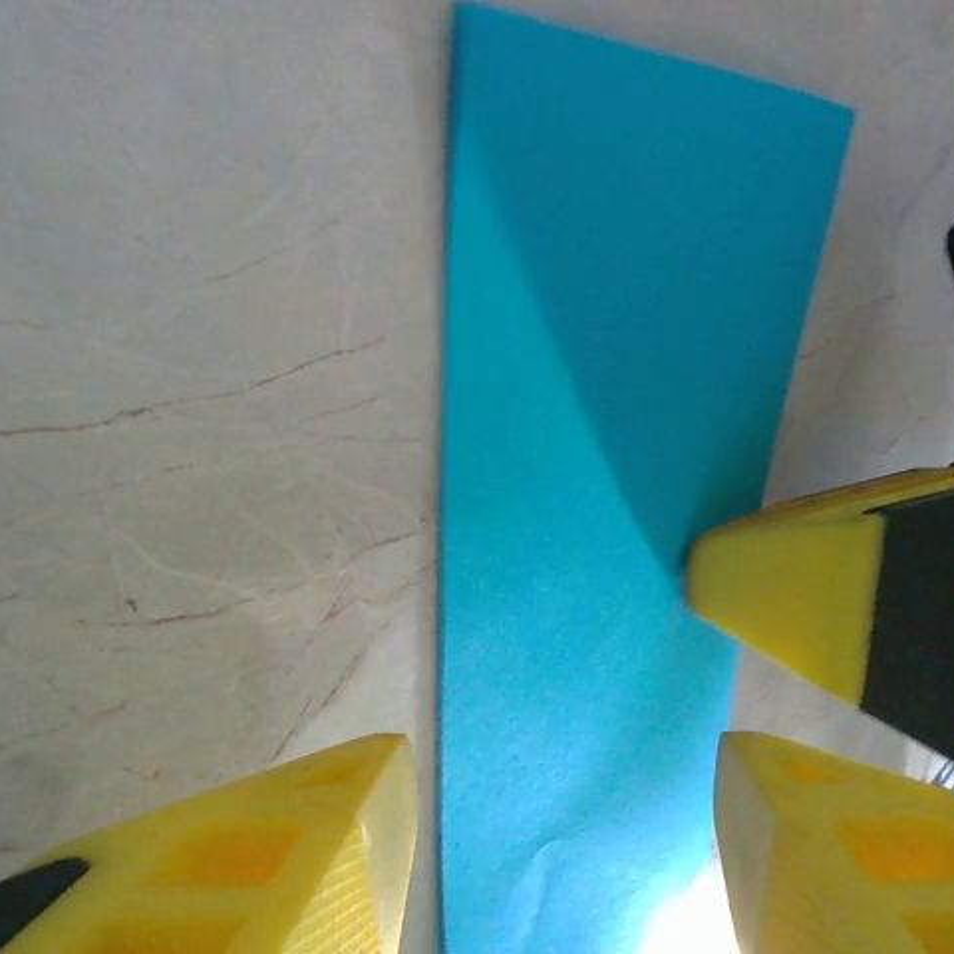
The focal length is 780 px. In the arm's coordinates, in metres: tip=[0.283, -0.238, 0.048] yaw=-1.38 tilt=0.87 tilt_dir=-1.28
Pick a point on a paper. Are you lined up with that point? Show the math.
Paper: pixel (609, 497)
Where the gripper would land if it went straight down: (402, 678)
Error right in the picture ≈ 0.044 m
Error up in the picture ≈ 0.014 m
Picture right, in the arm's axes = (cos(yaw), sin(yaw)) = (cos(-1.38), sin(-1.38)) = (0.190, -0.982)
Picture up, in the arm's axes = (-sin(yaw), cos(yaw)) = (0.982, 0.190)
Move = error right * picture right + error up * picture up = 0.044 * (0.190, -0.982) + 0.014 * (0.982, 0.190) = (0.022, -0.041) m
Goal = tip + move = (0.283, -0.238) + (0.022, -0.041) = (0.305, -0.279) m
Length of the move = sqrt(0.022^2 + (-0.041)^2) = 0.047 m
Lined up (within 0.02 m)? 0.047 >= 0.02, so no
